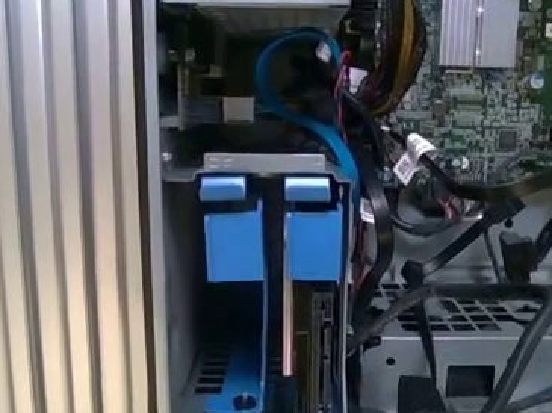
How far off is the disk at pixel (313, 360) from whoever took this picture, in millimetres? 238mm
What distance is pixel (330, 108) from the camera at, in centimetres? 27.5cm
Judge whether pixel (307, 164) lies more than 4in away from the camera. yes
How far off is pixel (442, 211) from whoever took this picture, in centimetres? 35.4cm
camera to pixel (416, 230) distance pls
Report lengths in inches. 14.1in
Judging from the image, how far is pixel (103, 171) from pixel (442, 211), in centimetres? 20.8cm
